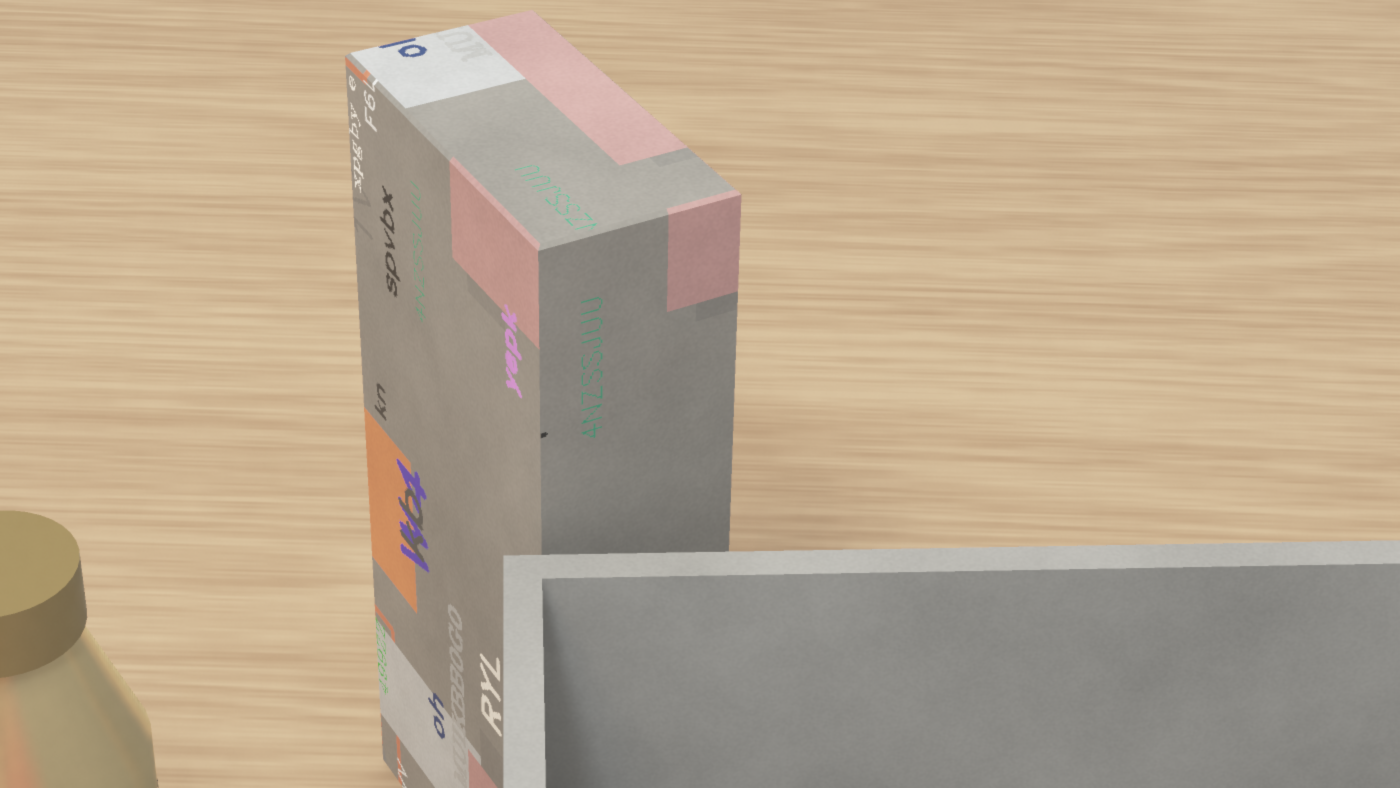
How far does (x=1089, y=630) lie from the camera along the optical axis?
20.76 inches

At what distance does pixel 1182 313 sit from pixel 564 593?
13.50 inches

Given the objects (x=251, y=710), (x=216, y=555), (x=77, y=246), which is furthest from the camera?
(x=77, y=246)

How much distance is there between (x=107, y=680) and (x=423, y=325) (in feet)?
0.309

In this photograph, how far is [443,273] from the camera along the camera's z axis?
534 mm

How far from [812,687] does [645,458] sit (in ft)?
0.173

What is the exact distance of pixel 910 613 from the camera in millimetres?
523

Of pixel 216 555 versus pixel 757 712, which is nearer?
pixel 757 712

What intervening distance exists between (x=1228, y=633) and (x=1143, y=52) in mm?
445

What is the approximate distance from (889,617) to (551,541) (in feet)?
0.209

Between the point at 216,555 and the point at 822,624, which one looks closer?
the point at 822,624

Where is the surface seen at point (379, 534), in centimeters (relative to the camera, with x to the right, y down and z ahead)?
(-6.8, 3.0, 60.8)

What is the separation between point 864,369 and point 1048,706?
0.258m

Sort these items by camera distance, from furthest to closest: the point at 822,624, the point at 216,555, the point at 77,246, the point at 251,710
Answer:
the point at 77,246, the point at 216,555, the point at 251,710, the point at 822,624

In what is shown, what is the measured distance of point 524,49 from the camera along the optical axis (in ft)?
1.805

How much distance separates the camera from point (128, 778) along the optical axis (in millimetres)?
503

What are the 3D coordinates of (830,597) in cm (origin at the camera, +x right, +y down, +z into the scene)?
(2.4, 3.7, 52.0)

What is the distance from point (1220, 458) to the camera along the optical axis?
0.755 m

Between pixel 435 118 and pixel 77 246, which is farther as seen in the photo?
pixel 77 246

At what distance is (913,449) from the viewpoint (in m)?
0.755

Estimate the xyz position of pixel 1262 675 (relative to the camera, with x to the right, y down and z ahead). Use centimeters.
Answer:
(10.5, 5.3, 53.6)

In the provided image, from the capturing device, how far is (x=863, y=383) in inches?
30.71

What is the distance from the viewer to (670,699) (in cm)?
53.1
